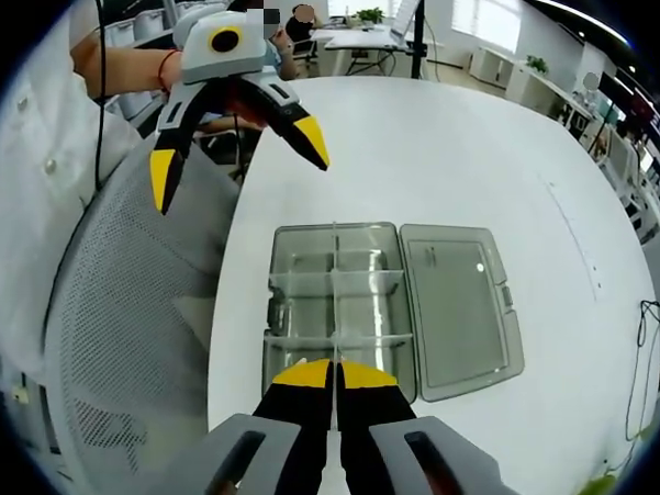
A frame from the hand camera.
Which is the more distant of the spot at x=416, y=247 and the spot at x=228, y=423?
spot at x=416, y=247
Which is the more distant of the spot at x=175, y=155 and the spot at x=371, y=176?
spot at x=371, y=176
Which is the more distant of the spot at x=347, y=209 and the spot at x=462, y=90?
spot at x=462, y=90
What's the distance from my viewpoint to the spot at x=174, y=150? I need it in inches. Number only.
5
